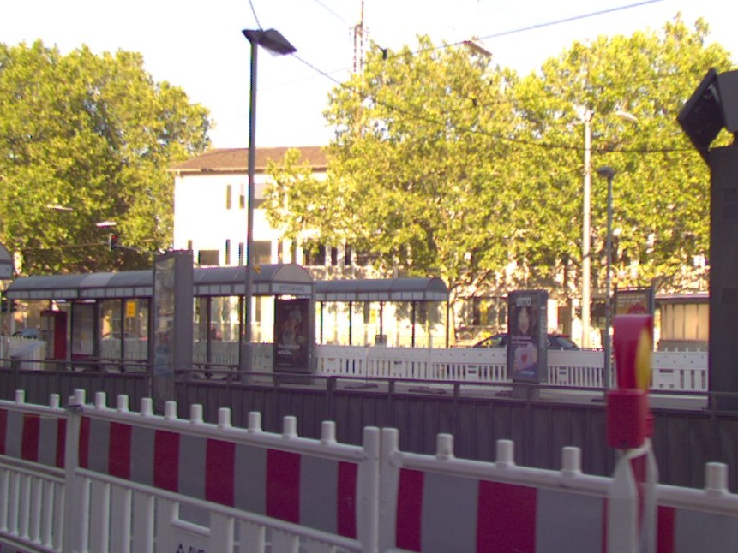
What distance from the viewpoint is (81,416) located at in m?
11.2

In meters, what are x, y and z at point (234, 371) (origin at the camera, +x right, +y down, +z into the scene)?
(-1.41, 0.98, 8.93)

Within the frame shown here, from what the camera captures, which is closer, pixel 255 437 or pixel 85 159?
pixel 255 437

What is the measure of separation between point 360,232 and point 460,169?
780cm

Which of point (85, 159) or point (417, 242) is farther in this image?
point (85, 159)

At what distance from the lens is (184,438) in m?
9.37

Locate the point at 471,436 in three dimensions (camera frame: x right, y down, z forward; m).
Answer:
(0.86, 1.30, 7.07)

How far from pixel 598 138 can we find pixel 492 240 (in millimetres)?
11431

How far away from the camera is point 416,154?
153 feet

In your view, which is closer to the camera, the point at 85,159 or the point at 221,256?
the point at 221,256

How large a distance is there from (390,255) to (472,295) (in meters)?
8.84

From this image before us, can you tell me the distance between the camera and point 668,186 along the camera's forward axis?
39.8 meters

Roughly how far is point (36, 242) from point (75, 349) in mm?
33234

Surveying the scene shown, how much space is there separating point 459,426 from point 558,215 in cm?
3761

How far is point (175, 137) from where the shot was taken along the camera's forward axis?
71.6 metres

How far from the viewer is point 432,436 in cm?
740

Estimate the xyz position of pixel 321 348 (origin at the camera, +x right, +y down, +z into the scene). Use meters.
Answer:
(-1.22, 1.85, 22.23)

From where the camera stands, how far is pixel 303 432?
8323 millimetres

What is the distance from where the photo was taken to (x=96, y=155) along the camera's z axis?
212 ft

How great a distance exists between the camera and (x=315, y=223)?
44.2 m

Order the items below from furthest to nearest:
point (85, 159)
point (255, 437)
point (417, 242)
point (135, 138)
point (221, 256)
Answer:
point (135, 138) > point (85, 159) > point (221, 256) > point (417, 242) > point (255, 437)

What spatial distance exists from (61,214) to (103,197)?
738 centimetres

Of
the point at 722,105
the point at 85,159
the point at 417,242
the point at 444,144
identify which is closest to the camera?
the point at 722,105
